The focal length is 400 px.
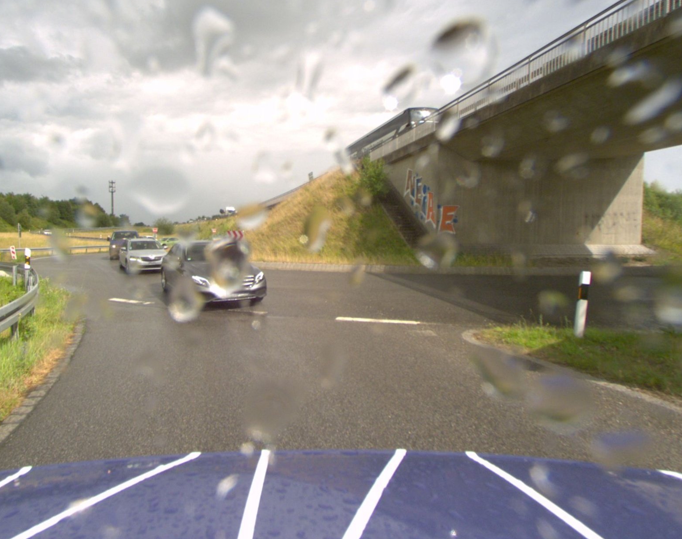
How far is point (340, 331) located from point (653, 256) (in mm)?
22468

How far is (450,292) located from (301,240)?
1186 centimetres

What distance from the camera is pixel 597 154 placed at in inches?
848

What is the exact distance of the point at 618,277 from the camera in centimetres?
1573

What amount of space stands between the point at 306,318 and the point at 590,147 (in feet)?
55.3

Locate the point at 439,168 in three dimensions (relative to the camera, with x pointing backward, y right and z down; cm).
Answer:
(-2120, 470, -512)

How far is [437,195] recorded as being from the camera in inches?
843

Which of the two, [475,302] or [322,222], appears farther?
[322,222]

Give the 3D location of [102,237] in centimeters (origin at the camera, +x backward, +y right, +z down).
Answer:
(-6906, -4582, -600)

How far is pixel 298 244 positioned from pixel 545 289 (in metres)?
12.3

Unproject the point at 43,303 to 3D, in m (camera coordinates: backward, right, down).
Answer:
(-8.34, -7.03, 0.84)

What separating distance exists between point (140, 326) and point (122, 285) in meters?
6.43

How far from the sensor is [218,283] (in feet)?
26.9

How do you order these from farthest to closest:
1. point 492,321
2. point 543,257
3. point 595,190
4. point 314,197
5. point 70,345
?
1. point 314,197
2. point 595,190
3. point 543,257
4. point 492,321
5. point 70,345

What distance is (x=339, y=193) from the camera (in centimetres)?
2560

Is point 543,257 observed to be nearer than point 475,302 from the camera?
No

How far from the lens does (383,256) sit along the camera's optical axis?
19958 mm

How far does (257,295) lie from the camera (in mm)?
8953

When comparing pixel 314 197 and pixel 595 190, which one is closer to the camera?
pixel 595 190

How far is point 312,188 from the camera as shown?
32324 mm

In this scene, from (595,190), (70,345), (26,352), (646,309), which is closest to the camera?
(26,352)

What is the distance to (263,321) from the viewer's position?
806 cm

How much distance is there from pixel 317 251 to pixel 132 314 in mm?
13202
